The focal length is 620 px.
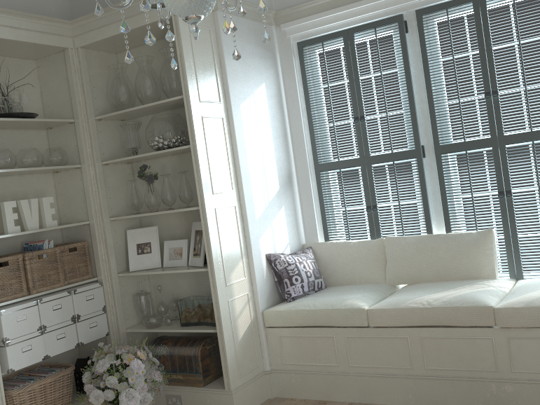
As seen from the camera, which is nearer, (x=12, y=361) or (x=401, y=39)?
(x=12, y=361)

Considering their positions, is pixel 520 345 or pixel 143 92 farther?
pixel 143 92

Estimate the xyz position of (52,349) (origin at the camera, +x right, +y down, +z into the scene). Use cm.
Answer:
(-139, 94, 400)

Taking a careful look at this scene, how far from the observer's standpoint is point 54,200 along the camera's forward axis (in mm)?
4630

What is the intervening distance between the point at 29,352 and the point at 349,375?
2.01m

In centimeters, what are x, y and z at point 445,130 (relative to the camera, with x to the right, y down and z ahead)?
(122, -50, 431)

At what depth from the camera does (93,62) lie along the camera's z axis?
4541mm

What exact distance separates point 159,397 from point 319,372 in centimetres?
113

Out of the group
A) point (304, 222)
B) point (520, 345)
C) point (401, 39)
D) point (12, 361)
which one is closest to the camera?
point (520, 345)

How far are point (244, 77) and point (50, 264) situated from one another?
1857 millimetres

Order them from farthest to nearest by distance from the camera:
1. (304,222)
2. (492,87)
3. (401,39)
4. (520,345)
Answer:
(304,222), (401,39), (492,87), (520,345)

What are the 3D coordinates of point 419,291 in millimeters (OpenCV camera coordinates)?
(977, 582, 4050)

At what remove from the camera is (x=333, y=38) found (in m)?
4.67

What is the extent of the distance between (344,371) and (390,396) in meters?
0.33

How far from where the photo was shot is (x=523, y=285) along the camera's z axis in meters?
3.87

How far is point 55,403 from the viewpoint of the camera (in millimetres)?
4050

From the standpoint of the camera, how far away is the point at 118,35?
425cm

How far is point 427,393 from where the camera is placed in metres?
3.77

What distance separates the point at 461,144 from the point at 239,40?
1.73 m

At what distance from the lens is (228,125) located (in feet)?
14.1

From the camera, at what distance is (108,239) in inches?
176

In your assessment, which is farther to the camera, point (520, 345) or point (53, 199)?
point (53, 199)

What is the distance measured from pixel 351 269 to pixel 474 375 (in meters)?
1.26
